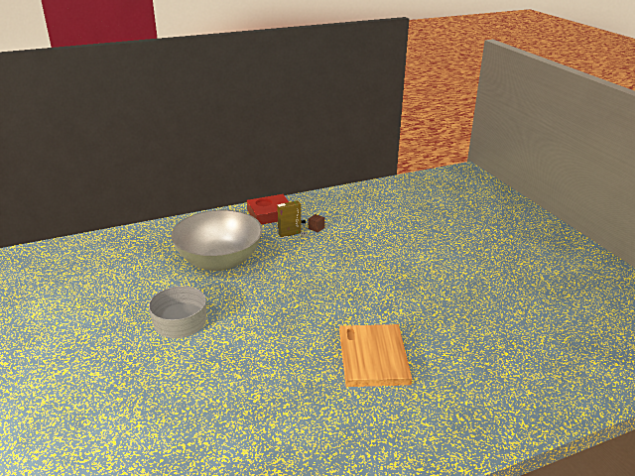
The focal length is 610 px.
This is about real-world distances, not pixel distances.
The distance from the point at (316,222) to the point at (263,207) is 10.7 centimetres.
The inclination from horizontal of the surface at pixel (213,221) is 67°.
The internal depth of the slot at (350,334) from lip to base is 0.6 centimetres.
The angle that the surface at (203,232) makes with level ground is 54°.
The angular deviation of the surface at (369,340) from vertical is 90°.
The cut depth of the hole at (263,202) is 0.6 centimetres.
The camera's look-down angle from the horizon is 31°.
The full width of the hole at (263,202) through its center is 3.1 centimetres.
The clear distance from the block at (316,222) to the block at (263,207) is 4.3 centimetres.
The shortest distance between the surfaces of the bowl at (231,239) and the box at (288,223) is 4.7 centimetres.
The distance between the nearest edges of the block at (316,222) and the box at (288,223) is 1.8 centimetres.
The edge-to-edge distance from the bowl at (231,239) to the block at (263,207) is 5.7 centimetres.
